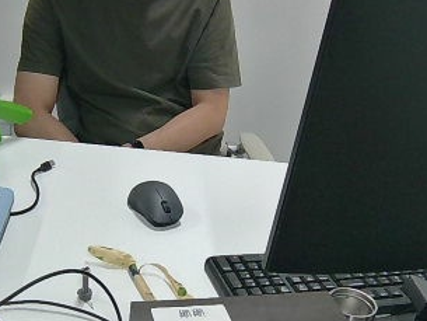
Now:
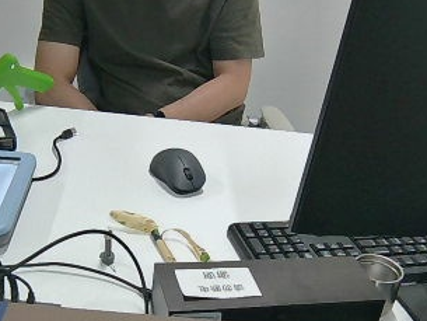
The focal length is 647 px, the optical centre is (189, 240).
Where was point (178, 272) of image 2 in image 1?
[154, 311]
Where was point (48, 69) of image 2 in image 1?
[27, 100]
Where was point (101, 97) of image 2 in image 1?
[80, 126]
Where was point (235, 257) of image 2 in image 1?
[212, 292]
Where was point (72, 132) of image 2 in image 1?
[50, 164]
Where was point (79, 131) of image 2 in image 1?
[57, 163]
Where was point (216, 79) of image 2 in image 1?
[194, 108]
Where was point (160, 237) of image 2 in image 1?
[137, 272]
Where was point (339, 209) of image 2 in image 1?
[311, 248]
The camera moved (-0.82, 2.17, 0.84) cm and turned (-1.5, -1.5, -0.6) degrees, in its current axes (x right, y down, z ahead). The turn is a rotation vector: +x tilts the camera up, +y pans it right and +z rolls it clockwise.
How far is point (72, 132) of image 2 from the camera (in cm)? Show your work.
Match in image 1: (50, 164)
Lens distortion: small
With the camera's turn undone = (50, 164) rotated by (1.5, 1.5, 0.6) degrees = (68, 146)
Shift in y = 146 − 132 = 14 px
Pixels from centre = 146 − 240 = -94 px
Depth = (focal length × move down − pixels from centre × move ahead) / shift = (647 × 2.17 − (-94) × 0.84) / 14 = (1403.99 − (-78.96)) / 14 = 1482.95 / 14 = 105.9 cm
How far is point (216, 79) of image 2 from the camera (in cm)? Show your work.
Match in image 1: (194, 108)
Lens distortion: small
With the camera's turn undone = (194, 108) rotated by (1.5, 1.5, 0.6) degrees = (213, 90)
Shift in y = 90 − 79 = 11 px
Pixels from centre = 90 − 240 = -150 px
Depth = (focal length × move down − pixels from centre × move ahead) / shift = (647 × 2.17 − (-150) × 0.84) / 11 = (1403.99 − (-126)) / 11 = 1529.99 / 11 = 139.1 cm
